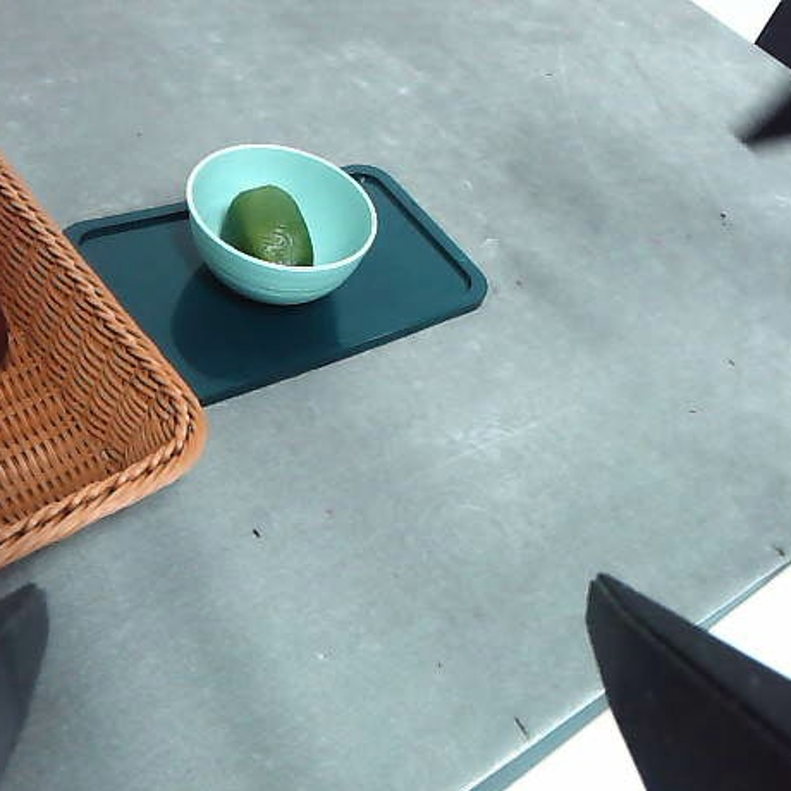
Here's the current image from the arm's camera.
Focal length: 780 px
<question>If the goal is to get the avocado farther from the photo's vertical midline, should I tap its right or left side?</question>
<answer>right</answer>
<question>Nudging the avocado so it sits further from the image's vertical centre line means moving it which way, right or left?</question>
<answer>left</answer>
